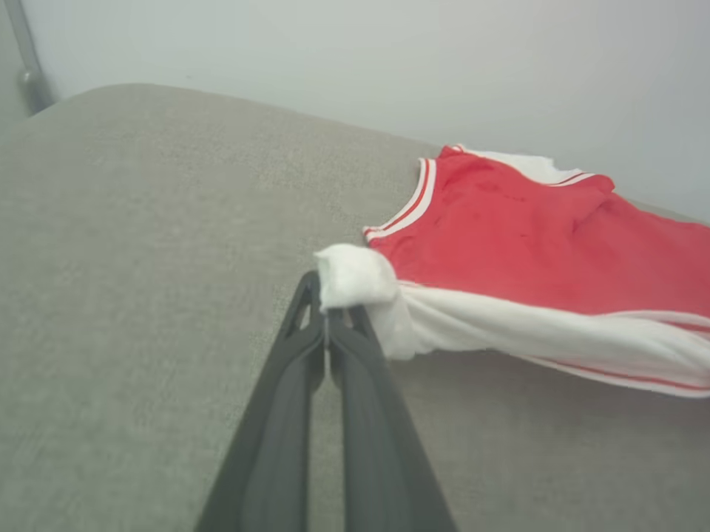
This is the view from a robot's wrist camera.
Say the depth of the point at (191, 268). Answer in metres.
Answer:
0.226 metres.
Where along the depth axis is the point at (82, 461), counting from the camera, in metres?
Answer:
Roughly 0.148 metres from the viewpoint.
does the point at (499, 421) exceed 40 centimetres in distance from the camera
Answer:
no
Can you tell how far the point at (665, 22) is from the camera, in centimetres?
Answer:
It's 45.8 centimetres away.
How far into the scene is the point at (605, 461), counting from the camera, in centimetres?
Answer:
Somewhere near 19.5 centimetres.
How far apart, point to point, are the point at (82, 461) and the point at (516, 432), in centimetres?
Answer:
About 20.7 centimetres, straight-line.
